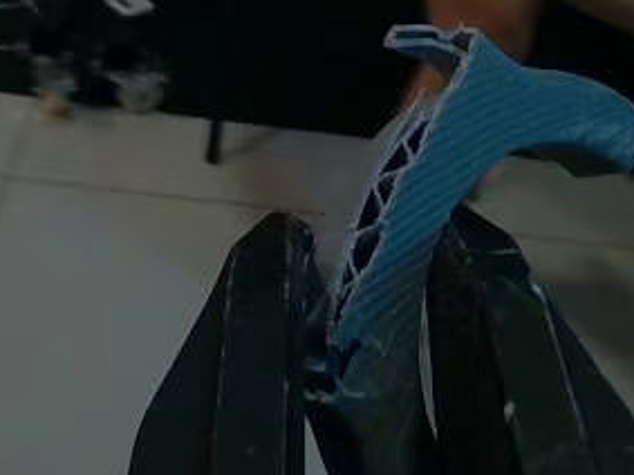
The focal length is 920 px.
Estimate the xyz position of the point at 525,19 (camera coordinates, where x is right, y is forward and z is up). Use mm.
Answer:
(203, 875, 213)

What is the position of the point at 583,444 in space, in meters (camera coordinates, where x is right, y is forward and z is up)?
(0.021, 0.074, -0.016)

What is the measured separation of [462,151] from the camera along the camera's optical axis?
3.66 inches

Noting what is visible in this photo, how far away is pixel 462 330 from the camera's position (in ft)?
0.279

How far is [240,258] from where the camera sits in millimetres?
90

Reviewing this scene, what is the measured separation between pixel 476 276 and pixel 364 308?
0.036 ft

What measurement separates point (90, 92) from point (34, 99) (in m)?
0.083

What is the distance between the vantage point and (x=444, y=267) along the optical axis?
9.1 centimetres

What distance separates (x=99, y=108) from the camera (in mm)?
1349

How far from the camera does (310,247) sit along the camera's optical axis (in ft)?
0.310

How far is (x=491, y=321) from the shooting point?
81mm

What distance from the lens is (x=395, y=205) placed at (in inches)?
3.51

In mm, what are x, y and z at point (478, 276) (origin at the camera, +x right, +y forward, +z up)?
(15, 85, -3)

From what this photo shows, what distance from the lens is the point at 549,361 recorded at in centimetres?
7.9
